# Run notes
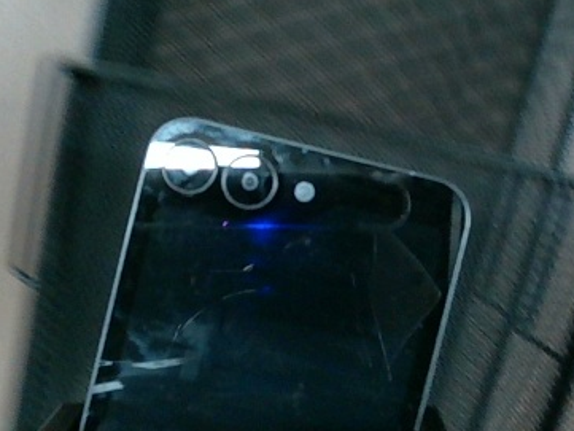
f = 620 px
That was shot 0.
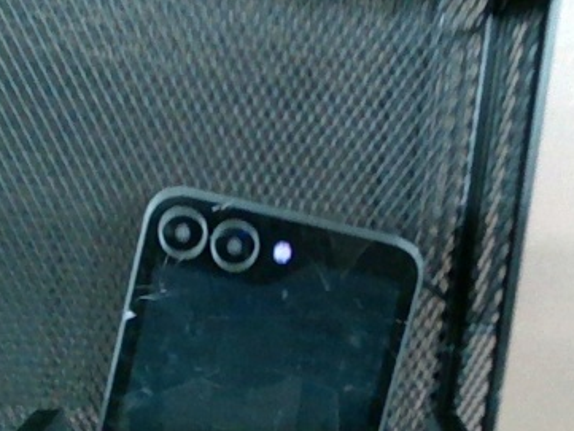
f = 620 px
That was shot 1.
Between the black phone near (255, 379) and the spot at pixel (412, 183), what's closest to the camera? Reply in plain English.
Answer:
Pretty sure it's the black phone near (255, 379).
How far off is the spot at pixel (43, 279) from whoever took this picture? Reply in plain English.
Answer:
Around 0.290 meters.
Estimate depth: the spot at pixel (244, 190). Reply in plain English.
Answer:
Roughly 0.290 meters.
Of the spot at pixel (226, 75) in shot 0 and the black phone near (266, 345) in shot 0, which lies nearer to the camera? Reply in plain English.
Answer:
the black phone near (266, 345) in shot 0
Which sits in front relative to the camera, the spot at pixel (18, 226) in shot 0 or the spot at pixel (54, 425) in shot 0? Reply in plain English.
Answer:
The spot at pixel (54, 425) in shot 0 is closer to the camera.
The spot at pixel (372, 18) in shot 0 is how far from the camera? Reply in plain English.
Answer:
Its depth is about 0.373 meters.
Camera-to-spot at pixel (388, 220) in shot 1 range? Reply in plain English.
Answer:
It's 0.296 meters away.
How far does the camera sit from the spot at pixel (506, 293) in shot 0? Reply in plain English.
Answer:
Somewhere near 0.374 meters.
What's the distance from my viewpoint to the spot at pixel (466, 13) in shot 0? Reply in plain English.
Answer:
Depth: 0.378 meters.
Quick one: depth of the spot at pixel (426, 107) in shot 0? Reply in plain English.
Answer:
The camera is 0.388 meters from the spot at pixel (426, 107) in shot 0.
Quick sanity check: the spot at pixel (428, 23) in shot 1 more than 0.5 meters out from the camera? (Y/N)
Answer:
N.
